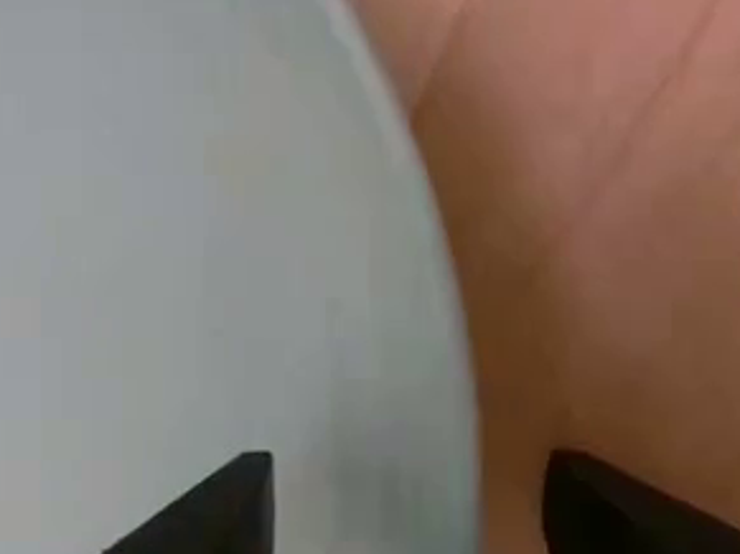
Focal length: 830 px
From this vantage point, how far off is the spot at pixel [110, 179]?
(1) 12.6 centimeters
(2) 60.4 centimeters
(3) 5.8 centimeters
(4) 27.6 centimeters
(1) 12.6 centimeters
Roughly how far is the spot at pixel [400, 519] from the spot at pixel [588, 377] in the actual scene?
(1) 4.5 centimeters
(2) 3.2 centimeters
(2) 3.2 centimeters
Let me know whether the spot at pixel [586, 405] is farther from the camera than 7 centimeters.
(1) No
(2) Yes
(2) Yes
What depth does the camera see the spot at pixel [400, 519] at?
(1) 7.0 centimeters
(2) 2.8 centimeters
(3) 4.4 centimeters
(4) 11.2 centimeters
(4) 11.2 centimeters
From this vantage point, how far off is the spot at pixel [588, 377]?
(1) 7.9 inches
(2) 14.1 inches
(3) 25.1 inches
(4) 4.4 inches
(4) 4.4 inches
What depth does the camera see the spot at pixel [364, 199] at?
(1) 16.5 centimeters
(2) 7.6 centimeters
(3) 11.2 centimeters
(3) 11.2 centimeters
